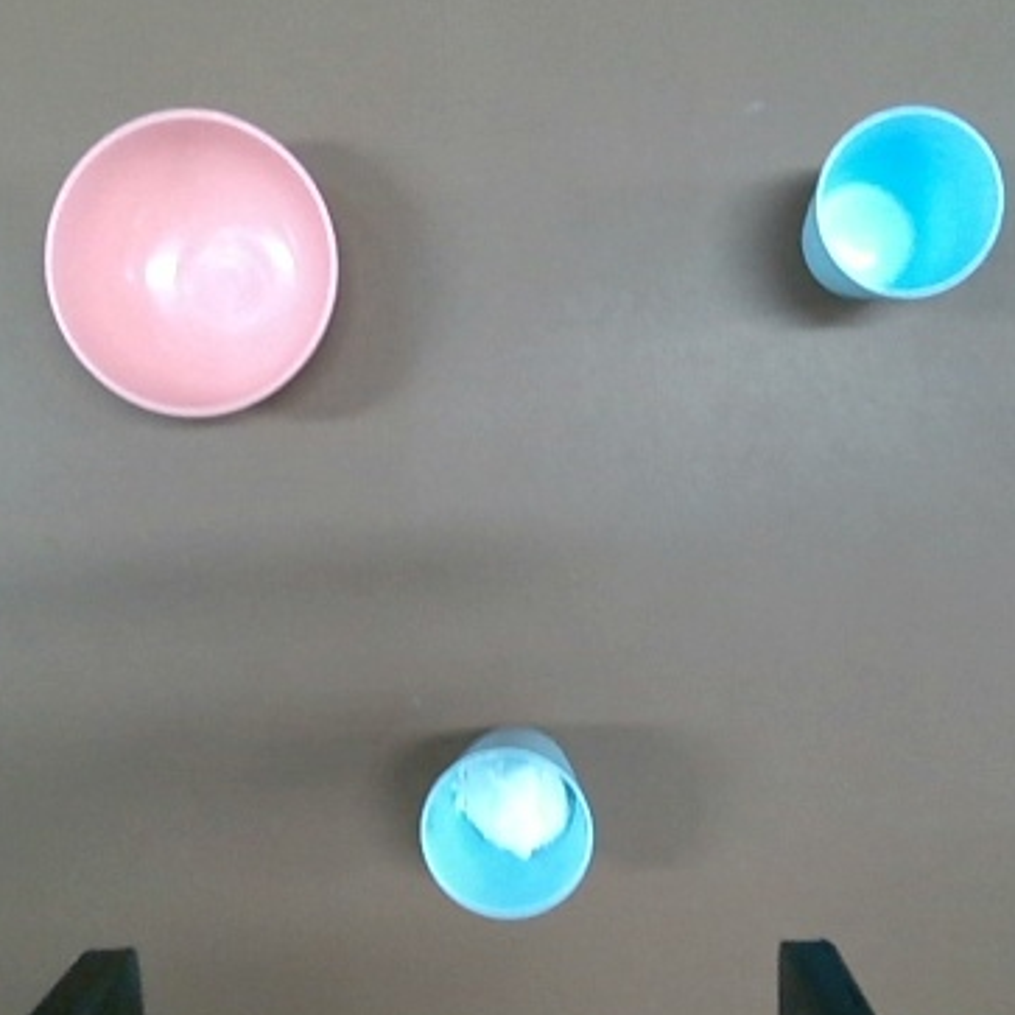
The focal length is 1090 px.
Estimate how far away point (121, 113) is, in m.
0.53
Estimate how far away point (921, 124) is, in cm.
45.0
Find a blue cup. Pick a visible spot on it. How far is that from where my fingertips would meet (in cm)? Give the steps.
Where the fingertips would meet: at (463, 957), depth: about 16.4 cm
Blue cup: at (910, 197), depth: about 50.3 cm
Forward = object depth - fingertip depth = 50.3 - 16.4 = 33.9 cm
Right of the fingertips: about 18.6 cm
Down from the fingertips: about -23.1 cm
Distance = sqrt(forward^2 + right^2 + down^2) = sqrt(33.9^2 + 18.6^2 + (-23.1)^2) = 45.0 cm
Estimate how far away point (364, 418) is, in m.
0.54
